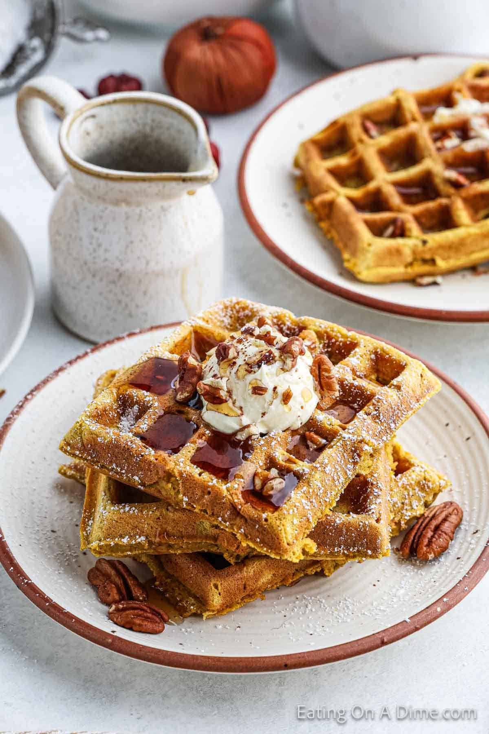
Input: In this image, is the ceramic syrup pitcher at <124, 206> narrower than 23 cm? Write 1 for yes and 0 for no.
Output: 1
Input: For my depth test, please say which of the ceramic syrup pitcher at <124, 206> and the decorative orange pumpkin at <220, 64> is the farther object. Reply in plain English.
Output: Looking at the ceramic syrup pitcher at <124, 206> and the decorative orange pumpkin at <220, 64>, the one further back is the decorative orange pumpkin.
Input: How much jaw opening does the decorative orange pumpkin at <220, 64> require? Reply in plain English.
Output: The real width of the decorative orange pumpkin at <220, 64> is roughly 6.1 cm.
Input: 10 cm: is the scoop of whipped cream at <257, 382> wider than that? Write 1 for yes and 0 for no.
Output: 0
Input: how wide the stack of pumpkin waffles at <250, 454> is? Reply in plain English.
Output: The estimated width of the stack of pumpkin waffles at <250, 454> is 13.0 cm.
